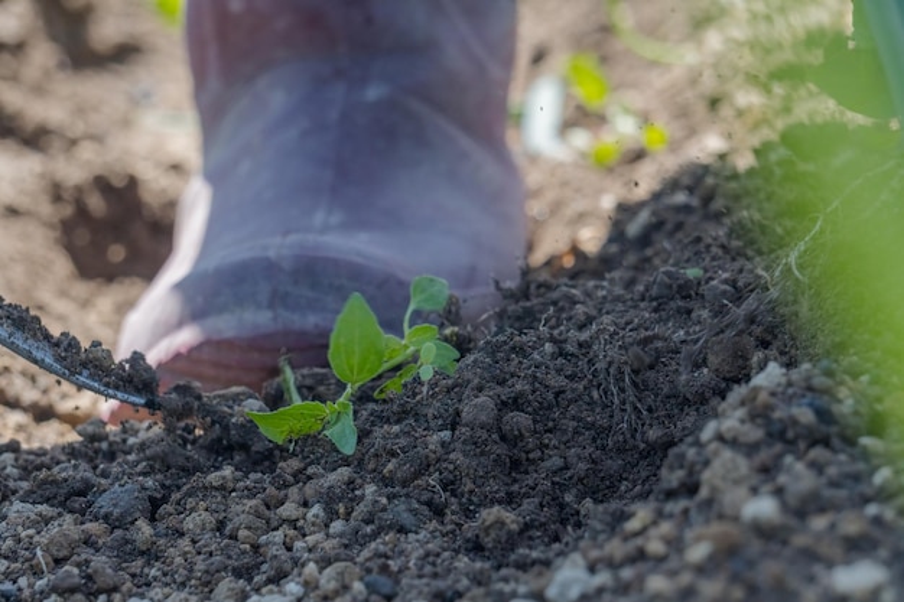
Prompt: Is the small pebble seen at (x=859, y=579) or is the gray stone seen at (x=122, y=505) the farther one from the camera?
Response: The gray stone

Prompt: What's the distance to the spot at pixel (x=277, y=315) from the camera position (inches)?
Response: 30.5 in

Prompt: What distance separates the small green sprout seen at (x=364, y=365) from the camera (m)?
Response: 0.654 m

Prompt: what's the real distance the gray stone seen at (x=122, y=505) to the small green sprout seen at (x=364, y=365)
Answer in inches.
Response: 4.1 in

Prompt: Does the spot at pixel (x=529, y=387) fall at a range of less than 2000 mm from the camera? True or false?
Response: True

